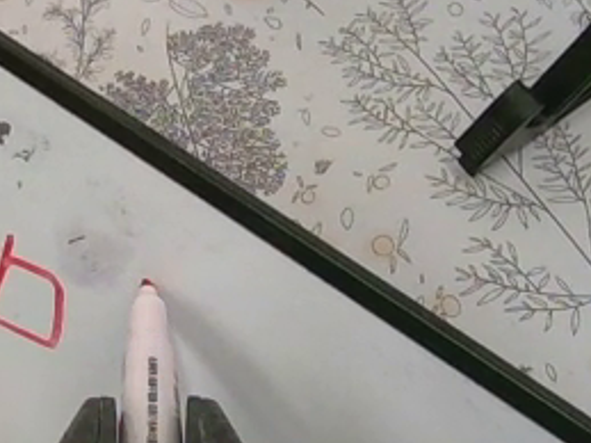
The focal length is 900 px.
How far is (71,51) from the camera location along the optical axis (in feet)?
1.315

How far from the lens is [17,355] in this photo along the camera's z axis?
21.7cm

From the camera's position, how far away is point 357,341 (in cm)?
18.5

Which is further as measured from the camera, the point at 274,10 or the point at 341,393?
the point at 274,10

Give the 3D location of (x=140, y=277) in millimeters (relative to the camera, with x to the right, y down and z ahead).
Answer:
(-35, 13, 200)

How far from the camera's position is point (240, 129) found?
0.374 meters

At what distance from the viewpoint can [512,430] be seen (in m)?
0.178

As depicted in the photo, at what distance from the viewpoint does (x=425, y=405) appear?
18.3 centimetres

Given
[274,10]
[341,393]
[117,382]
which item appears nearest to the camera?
[341,393]

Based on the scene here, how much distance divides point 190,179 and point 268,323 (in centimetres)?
3.5

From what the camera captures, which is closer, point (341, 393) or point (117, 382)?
point (341, 393)

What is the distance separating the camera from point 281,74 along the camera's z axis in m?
0.382

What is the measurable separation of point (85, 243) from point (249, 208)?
42mm

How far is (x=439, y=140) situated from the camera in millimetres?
361

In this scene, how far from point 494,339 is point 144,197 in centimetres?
17.3

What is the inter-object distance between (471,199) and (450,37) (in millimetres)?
73

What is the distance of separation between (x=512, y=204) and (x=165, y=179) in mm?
188

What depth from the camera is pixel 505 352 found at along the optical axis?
0.323 metres

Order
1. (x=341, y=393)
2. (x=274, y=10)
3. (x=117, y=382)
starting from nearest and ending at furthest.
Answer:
(x=341, y=393), (x=117, y=382), (x=274, y=10)

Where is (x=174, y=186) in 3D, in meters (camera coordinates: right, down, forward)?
(-0.026, -0.007, 0.192)

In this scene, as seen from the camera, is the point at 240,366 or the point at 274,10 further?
the point at 274,10

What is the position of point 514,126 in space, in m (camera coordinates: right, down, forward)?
(0.073, -0.032, 0.324)

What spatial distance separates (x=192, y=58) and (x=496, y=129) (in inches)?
5.35
